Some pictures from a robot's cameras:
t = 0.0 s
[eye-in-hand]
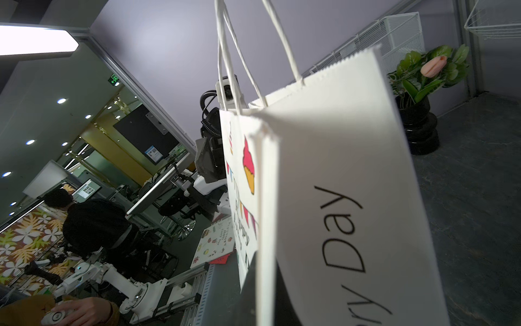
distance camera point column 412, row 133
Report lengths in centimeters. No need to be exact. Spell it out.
fifty-seven centimetres
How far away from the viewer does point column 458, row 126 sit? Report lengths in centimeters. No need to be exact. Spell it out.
fifty-nine centimetres
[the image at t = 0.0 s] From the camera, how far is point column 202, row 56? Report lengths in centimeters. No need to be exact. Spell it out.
sixty-five centimetres
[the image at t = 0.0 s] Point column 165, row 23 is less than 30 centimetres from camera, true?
no
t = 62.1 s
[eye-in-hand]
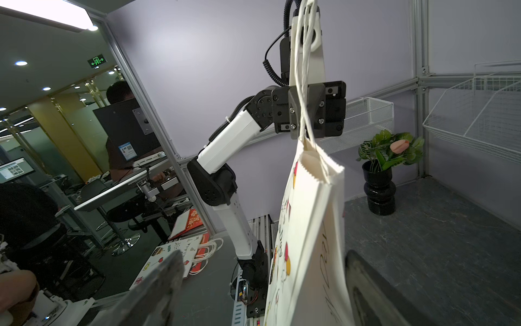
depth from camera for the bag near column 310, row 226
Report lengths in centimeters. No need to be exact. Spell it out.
eight centimetres
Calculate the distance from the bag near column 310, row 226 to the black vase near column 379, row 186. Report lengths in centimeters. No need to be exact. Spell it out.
seventy centimetres
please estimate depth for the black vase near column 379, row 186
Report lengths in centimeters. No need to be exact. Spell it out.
sixty-five centimetres
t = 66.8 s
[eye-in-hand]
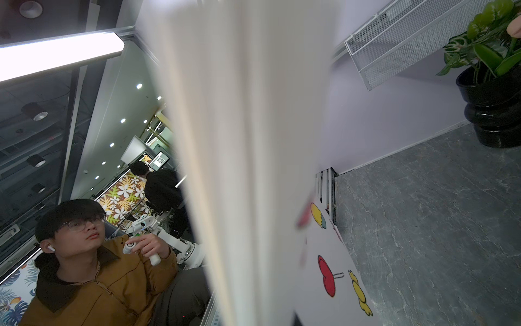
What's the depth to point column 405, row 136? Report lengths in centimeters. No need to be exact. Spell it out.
sixty-two centimetres
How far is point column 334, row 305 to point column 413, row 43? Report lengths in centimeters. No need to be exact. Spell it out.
fifty-one centimetres
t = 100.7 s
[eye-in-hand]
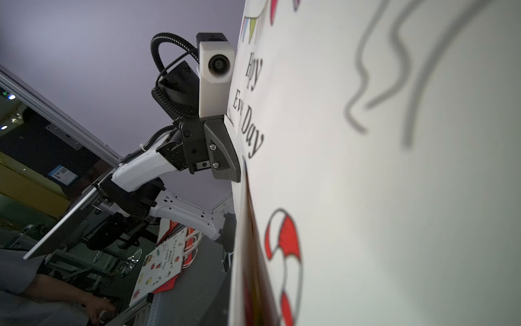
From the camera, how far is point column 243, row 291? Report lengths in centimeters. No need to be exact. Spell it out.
seven centimetres
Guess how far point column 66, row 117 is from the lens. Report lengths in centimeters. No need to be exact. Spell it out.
sixty centimetres
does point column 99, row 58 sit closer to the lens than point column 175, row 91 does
no
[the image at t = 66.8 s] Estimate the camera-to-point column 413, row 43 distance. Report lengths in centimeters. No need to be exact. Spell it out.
thirty-nine centimetres
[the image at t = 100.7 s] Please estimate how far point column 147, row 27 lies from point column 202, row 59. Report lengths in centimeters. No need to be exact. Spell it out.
fifty-seven centimetres
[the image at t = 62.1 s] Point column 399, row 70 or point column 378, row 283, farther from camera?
point column 399, row 70
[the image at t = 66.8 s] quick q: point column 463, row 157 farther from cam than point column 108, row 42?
no
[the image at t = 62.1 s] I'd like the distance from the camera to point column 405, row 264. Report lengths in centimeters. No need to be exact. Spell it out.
fifty-two centimetres
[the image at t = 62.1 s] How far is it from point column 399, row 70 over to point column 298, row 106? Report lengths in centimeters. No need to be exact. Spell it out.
seventy-one centimetres
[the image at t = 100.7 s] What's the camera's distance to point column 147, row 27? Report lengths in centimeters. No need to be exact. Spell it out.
fifty-five centimetres
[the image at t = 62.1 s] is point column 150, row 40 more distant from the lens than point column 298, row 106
yes
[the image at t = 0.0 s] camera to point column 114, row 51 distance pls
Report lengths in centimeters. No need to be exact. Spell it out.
sixty-five centimetres
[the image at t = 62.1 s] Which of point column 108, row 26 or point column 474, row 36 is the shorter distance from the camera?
point column 474, row 36
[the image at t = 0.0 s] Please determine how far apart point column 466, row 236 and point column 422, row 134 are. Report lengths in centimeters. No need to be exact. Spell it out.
twenty-eight centimetres
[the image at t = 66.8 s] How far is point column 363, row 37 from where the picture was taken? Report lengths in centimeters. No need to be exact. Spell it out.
fifty-one centimetres
